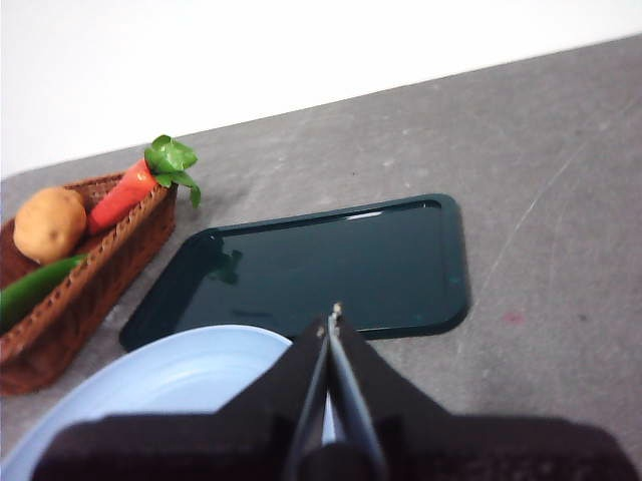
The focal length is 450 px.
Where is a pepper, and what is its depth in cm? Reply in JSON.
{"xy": [21, 296], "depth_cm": 39.0}
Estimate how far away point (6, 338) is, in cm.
29.1
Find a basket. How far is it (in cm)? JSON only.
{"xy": [43, 343], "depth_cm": 31.1}
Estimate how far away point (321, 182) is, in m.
0.50
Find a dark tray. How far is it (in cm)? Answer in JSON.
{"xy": [388, 260], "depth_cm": 34.7}
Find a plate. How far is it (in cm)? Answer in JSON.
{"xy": [191, 371], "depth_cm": 31.1}
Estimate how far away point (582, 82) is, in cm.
52.3
